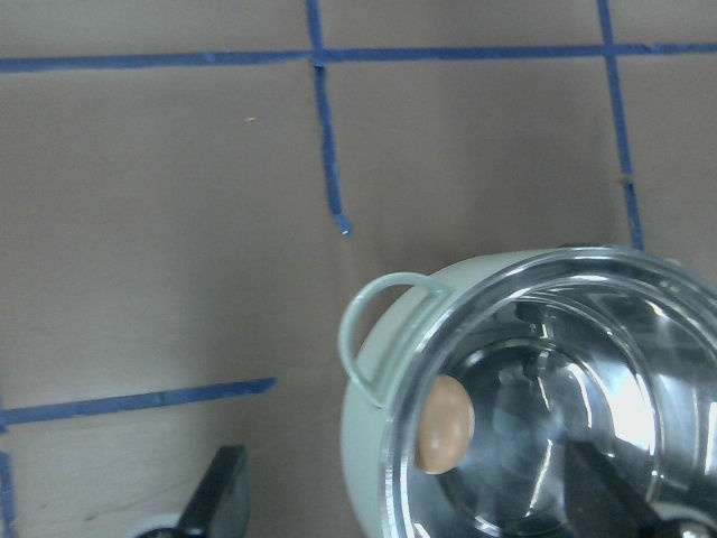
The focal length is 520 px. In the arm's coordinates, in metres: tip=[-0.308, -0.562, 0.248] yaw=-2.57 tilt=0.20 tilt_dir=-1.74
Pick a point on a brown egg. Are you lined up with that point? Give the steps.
Brown egg: pixel (446, 420)
Where the gripper would land: (335, 358)
Offset right in the image: about 0.064 m
Offset up in the image: about -0.030 m
Image right, in the arm's axes = (cos(yaw), sin(yaw)) = (cos(-2.57), sin(-2.57)) = (-0.841, -0.541)
Image up, in the arm's axes = (-sin(yaw), cos(yaw)) = (0.541, -0.841)
Move = offset right * image right + offset up * image up = 0.064 * (-0.841, -0.541) + (-0.030) * (0.541, -0.841) = (-0.070, -0.009) m
New position = tip + move = (-0.308, -0.562) + (-0.070, -0.009) = (-0.378, -0.571) m
Length of the move = sqrt((-0.070)^2 + (-0.009)^2) = 0.071 m
Lined up (within 0.02 m)? 0.071 >= 0.02, so no
